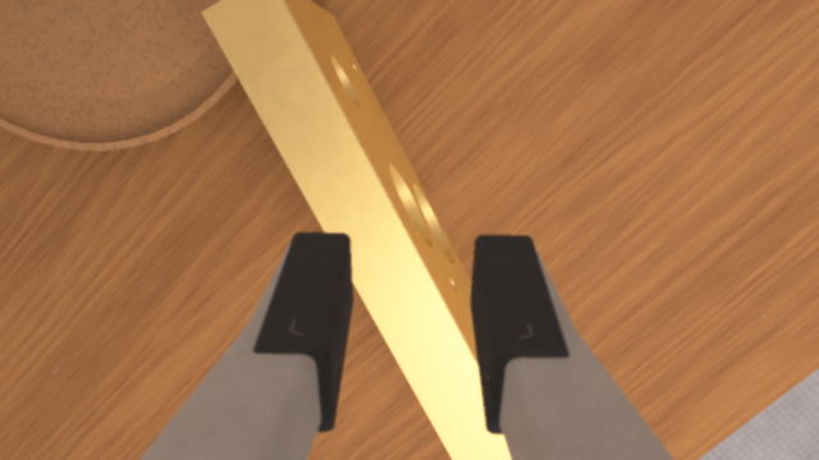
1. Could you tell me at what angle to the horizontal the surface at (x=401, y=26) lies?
approx. 0 degrees
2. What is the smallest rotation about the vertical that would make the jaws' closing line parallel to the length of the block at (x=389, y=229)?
approx. 62 degrees
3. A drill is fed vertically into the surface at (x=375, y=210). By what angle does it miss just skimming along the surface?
approx. 90 degrees
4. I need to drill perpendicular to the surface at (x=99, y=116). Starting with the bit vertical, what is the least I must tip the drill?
approx. 28 degrees
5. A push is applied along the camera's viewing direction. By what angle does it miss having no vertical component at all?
approx. 76 degrees
